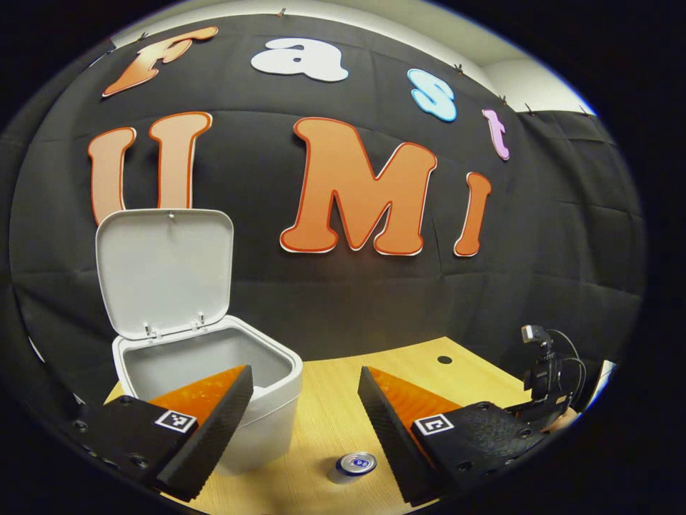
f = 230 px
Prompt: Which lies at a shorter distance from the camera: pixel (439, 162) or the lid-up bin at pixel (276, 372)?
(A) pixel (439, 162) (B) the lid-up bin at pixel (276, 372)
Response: B

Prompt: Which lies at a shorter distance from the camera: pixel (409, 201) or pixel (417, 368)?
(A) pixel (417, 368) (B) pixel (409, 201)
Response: B

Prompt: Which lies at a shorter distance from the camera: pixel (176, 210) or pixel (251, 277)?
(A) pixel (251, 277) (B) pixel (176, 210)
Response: B

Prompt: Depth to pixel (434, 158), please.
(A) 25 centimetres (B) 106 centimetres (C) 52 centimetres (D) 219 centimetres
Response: C

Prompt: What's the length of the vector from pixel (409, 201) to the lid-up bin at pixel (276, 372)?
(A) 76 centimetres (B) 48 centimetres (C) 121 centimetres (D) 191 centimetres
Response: B

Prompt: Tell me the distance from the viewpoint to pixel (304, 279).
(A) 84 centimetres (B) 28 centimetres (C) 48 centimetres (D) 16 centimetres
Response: C

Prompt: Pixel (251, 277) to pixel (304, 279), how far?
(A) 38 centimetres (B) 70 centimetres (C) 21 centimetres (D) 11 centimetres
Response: D

